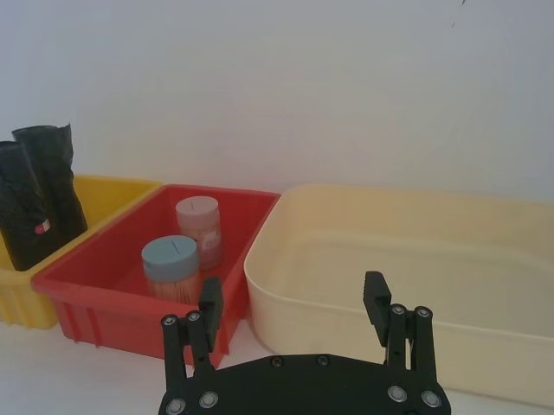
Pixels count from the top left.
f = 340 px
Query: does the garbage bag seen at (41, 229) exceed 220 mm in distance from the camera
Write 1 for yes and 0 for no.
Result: 1
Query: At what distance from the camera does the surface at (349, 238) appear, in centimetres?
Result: 47.3 cm
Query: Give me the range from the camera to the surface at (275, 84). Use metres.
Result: 0.467 m
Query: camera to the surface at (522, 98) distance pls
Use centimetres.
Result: 38.3 cm
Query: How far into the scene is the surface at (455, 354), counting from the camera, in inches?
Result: 9.9 in
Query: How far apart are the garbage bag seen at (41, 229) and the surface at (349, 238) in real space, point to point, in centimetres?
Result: 37.2 cm
